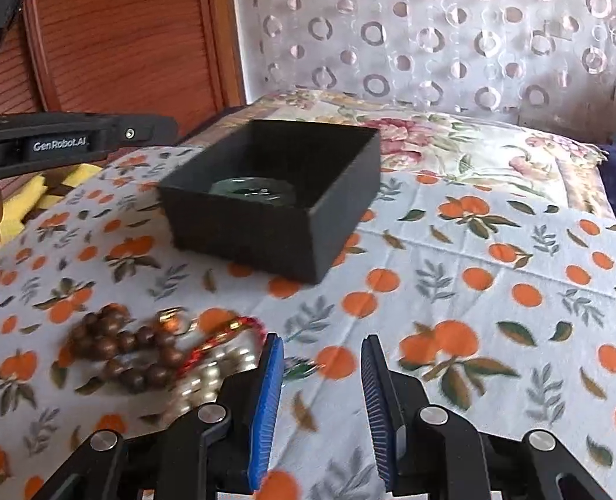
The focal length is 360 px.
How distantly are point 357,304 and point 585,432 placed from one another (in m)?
0.15

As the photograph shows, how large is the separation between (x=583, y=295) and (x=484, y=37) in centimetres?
191.4

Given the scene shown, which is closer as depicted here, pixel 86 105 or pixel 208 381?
pixel 208 381

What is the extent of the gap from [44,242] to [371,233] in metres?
0.33

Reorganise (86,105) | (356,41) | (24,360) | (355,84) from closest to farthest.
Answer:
(24,360)
(86,105)
(356,41)
(355,84)

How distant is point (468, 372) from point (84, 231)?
35.2 cm

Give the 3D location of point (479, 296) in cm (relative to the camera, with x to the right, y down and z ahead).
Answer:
(10.5, 2.8, 20.2)

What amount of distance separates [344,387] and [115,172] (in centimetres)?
40.5

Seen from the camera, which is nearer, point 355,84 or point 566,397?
point 566,397

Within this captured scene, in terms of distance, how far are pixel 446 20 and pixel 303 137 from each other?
6.014ft

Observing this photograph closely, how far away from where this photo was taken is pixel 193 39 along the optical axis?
3.622ft

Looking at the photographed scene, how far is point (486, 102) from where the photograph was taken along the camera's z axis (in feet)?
5.66

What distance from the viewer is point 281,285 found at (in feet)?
0.75

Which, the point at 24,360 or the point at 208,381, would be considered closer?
the point at 208,381

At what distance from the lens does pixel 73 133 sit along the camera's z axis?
0.379 feet

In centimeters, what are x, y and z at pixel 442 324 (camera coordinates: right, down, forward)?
(7.6, 4.2, 19.0)

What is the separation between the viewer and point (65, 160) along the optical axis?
0.379 ft

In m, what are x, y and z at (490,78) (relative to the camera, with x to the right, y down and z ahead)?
(0.991, -0.955, 1.635)

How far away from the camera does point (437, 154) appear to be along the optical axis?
96.2 centimetres

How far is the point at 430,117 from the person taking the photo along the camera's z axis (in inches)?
46.61

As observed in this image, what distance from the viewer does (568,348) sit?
161mm

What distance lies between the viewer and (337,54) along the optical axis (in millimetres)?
1920

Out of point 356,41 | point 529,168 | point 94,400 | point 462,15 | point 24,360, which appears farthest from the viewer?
point 356,41
